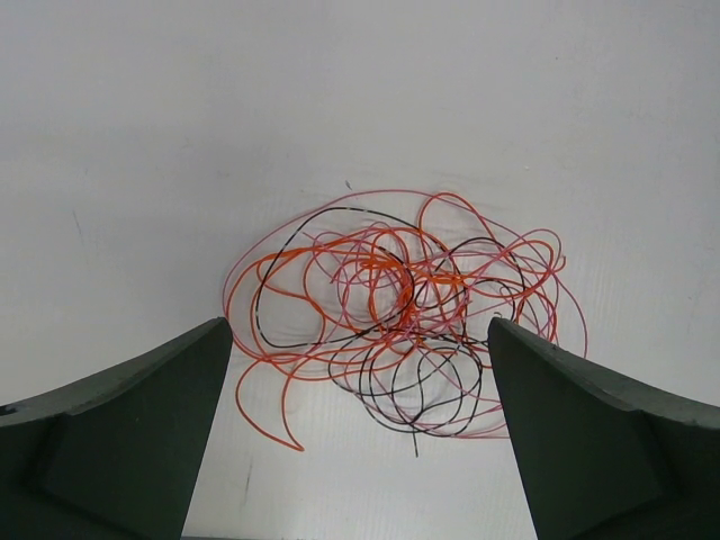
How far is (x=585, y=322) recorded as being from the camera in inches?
13.63

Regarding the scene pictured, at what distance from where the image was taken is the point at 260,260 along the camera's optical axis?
0.308m

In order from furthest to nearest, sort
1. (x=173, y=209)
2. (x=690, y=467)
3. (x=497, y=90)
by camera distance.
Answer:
(x=497, y=90)
(x=173, y=209)
(x=690, y=467)

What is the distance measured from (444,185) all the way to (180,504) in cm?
26.6

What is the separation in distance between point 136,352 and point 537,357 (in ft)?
0.923

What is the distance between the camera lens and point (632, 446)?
71mm

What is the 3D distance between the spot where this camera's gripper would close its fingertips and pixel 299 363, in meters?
0.181

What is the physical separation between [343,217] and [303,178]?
0.128ft

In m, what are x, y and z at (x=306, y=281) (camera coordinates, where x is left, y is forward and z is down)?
(0.040, 0.314, 0.003)

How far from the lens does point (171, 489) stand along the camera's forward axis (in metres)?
0.105

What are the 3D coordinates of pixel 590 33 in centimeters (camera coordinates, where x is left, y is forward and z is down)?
(-16.9, 32.4, -18.1)

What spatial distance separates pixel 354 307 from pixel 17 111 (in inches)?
10.03

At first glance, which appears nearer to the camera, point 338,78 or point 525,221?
point 338,78

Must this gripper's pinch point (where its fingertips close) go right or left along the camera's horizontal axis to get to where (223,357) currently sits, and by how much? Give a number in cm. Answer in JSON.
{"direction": "left", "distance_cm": 4.3}

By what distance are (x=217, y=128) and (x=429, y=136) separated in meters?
0.147

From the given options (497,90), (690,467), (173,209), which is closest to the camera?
(690,467)

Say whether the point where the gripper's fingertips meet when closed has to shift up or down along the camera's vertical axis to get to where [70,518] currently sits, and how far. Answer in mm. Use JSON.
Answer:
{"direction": "down", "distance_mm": 22}

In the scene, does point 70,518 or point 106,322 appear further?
point 106,322

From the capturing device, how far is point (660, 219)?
1.136 feet

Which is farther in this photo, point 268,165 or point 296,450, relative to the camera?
point 296,450

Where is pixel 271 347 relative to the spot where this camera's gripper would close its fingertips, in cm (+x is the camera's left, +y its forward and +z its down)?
(6.3, 16.6, 3.3)

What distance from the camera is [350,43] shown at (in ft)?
0.993

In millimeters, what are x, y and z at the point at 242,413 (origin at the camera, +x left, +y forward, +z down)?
(87, 318, 98)

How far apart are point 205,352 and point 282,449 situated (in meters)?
0.225

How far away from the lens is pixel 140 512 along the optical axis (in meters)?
0.091

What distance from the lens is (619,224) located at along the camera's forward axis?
0.342 metres

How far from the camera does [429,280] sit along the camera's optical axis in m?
0.324
